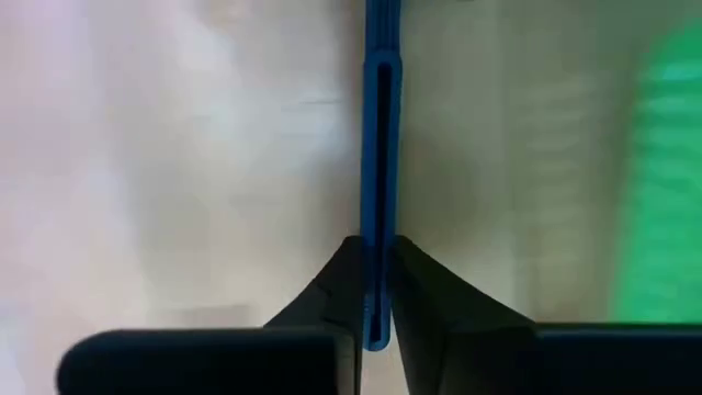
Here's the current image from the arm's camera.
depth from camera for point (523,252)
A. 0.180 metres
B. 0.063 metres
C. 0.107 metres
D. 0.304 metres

C

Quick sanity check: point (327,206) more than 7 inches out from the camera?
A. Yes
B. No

B

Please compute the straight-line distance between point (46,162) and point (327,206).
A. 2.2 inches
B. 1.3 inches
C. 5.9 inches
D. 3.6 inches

D

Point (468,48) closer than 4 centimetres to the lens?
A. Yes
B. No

B

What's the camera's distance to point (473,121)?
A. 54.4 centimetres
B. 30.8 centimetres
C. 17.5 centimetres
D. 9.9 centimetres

D

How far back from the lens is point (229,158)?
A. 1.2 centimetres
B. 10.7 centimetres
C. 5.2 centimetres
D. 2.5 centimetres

B

